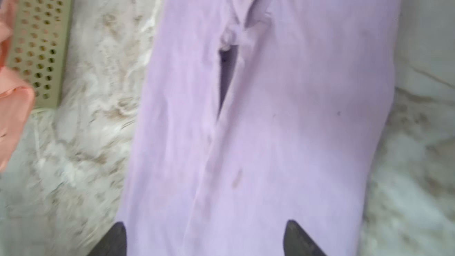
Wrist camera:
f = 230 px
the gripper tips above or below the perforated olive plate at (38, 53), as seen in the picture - Below
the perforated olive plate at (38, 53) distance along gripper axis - 31.3 cm
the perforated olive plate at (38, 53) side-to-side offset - Left: 26.7 cm
